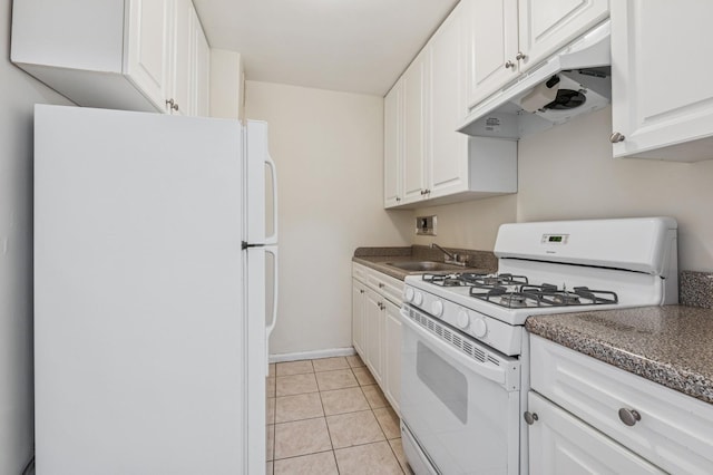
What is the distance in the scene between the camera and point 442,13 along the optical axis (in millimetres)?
1977

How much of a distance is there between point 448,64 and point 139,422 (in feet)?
7.19

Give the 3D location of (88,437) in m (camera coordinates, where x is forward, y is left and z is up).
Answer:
(1.01, 0.82, -0.61)

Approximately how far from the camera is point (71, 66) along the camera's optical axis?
1005 millimetres

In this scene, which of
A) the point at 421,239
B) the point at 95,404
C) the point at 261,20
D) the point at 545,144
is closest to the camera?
the point at 95,404

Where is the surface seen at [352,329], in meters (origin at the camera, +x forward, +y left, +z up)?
(3.03, 0.04, -0.84)

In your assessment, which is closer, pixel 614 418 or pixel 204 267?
pixel 614 418

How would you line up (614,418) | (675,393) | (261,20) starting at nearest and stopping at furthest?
(675,393) → (614,418) → (261,20)

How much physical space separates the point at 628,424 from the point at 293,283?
2.54 meters

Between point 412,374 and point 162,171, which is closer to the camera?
point 162,171

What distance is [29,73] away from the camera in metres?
1.05

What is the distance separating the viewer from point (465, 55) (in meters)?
1.75

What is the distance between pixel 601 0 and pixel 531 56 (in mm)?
284

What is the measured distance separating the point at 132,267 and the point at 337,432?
146 centimetres

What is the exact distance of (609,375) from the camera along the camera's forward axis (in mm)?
680

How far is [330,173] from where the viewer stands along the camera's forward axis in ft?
9.90

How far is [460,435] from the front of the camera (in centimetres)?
112

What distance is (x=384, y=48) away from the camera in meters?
2.34

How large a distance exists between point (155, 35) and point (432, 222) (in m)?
2.15

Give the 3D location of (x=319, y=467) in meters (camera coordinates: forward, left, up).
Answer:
(1.61, 0.18, -1.12)

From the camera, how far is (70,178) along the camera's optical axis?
100 cm

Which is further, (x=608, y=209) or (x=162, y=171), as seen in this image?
(x=608, y=209)

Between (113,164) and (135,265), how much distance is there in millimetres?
321
